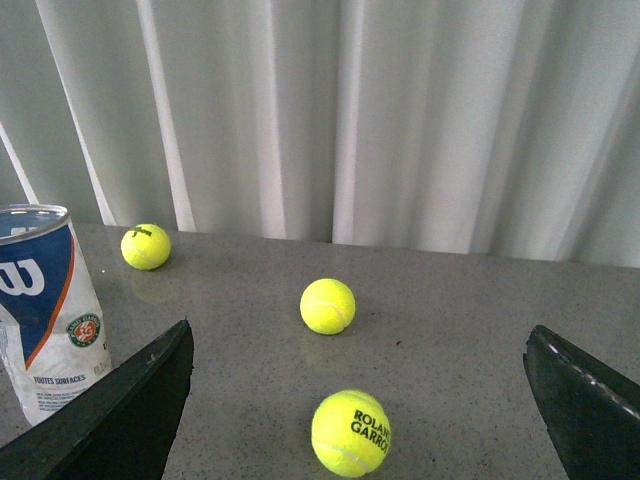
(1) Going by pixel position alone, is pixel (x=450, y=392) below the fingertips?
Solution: yes
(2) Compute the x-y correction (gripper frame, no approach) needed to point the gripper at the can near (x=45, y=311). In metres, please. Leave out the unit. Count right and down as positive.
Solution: (-0.203, 0.111)
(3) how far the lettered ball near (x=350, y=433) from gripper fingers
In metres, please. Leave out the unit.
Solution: 0.237
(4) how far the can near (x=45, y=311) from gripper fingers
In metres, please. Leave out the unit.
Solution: 0.271
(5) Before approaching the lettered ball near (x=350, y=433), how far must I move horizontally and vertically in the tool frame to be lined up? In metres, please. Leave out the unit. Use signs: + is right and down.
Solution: (0.015, 0.207)
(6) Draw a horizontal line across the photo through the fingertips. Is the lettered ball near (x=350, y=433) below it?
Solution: yes
